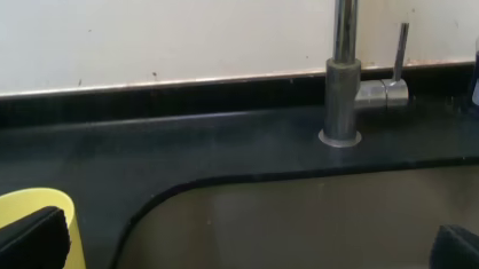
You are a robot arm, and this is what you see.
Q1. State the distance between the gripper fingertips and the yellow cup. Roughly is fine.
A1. 23 cm

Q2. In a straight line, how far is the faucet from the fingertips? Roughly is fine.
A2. 34 cm

